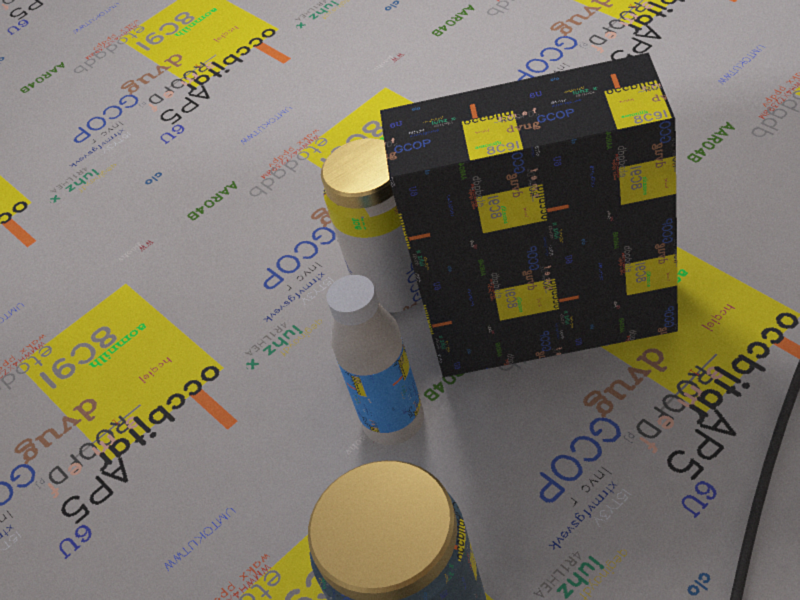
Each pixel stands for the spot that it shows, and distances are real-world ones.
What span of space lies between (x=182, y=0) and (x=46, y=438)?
0.544 m

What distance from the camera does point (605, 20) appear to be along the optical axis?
1047 millimetres

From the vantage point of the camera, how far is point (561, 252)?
2.407 ft

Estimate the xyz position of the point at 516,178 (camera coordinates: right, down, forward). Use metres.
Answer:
(0.069, -0.072, 0.682)

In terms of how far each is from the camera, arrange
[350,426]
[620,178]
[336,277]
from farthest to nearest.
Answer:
[336,277] → [350,426] → [620,178]

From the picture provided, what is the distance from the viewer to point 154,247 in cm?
96.5

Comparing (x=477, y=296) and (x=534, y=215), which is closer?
(x=534, y=215)

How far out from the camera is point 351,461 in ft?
2.587

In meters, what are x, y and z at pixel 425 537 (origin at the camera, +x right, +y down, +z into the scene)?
(0.013, 0.125, 0.605)

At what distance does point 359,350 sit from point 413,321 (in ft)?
0.485

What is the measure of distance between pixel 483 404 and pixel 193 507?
21.2cm

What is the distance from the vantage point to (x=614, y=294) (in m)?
0.770

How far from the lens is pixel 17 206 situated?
103.4 cm

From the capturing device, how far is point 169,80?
1115 mm

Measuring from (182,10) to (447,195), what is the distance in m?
0.611

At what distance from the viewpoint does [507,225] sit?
2.331 feet

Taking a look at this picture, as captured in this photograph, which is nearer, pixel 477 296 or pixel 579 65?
pixel 477 296

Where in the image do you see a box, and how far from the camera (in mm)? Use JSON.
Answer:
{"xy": [540, 213], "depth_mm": 706}
